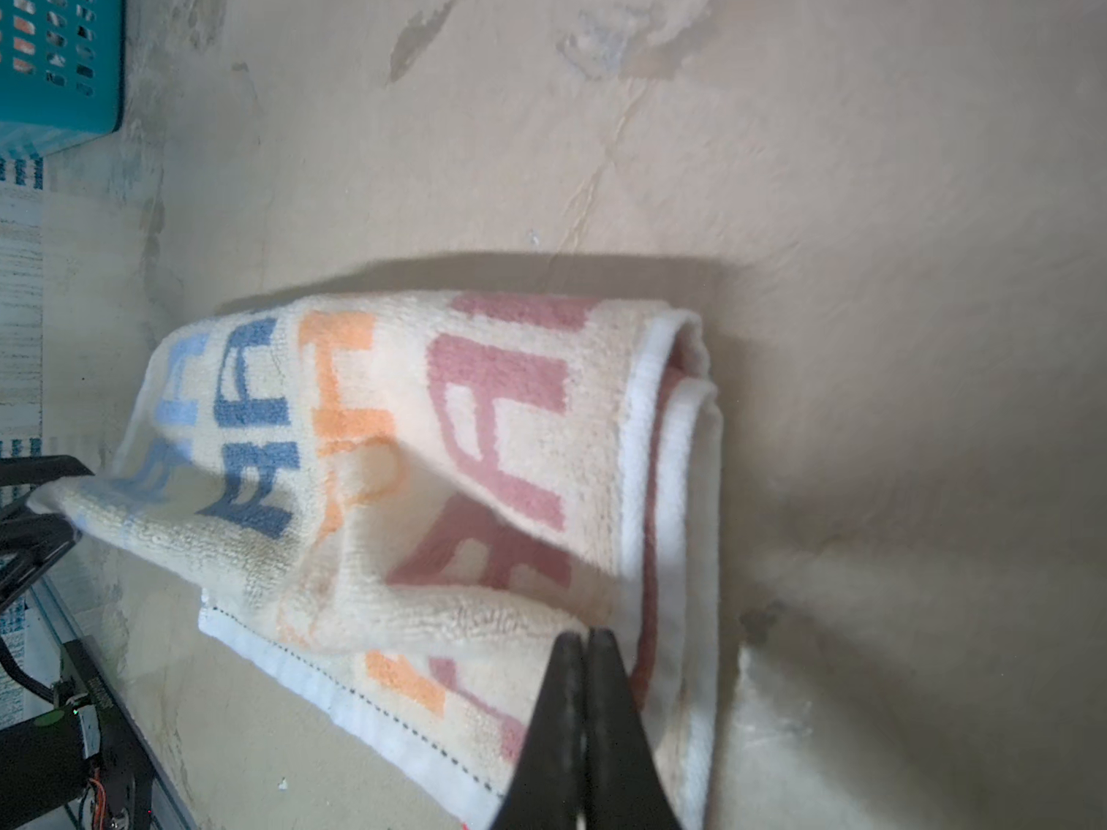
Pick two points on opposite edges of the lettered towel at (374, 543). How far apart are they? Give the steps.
True size: about 13.8 cm
Endpoints: (371, 745), (379, 294)
Apparent size = sqrt((379 - 371)^2 + (745 - 294)^2) = 451 px
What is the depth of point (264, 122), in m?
0.22
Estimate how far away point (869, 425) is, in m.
0.09
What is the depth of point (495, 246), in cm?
14.5
